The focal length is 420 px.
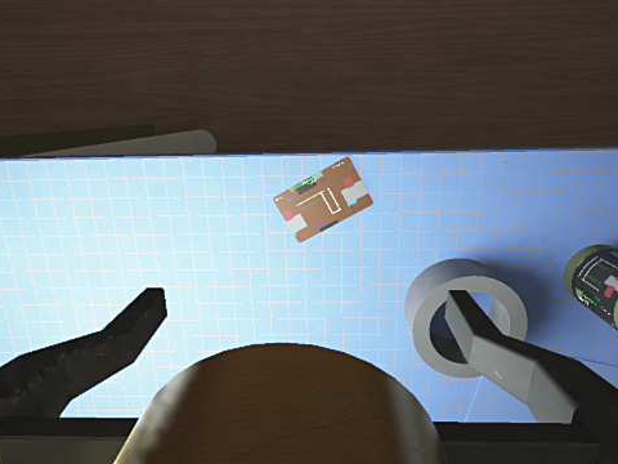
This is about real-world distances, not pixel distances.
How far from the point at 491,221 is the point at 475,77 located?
0.95 meters

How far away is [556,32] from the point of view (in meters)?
1.15

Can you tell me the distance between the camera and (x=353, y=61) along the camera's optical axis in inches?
47.32

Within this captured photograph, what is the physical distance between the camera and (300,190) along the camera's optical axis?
16.15 inches

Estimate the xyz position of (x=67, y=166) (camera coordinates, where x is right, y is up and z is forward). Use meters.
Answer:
(-0.235, 0.063, 0.416)

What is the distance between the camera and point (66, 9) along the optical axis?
1203mm

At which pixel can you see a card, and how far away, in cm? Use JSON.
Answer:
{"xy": [323, 200], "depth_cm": 41.2}

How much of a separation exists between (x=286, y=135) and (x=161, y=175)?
89.1 centimetres

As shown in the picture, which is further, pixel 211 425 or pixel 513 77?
pixel 513 77

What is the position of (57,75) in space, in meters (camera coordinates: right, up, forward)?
(-0.738, 0.460, 1.254)

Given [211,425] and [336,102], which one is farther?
[336,102]

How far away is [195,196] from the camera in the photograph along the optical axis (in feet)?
1.37

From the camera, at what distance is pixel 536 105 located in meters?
1.21

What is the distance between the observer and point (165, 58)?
1226 millimetres

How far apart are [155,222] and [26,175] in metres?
0.13

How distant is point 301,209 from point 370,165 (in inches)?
3.11

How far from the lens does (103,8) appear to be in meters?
1.20
